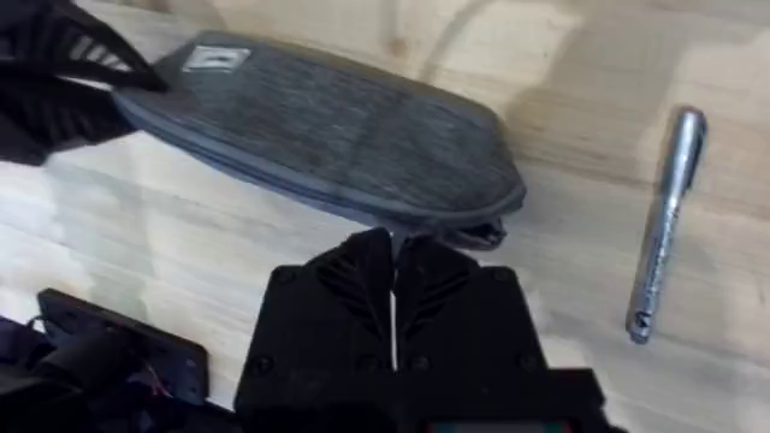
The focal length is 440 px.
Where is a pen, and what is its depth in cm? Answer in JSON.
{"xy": [664, 223], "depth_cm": 24.3}
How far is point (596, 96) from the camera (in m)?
0.239
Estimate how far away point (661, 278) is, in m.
0.258
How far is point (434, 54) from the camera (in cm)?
25.7
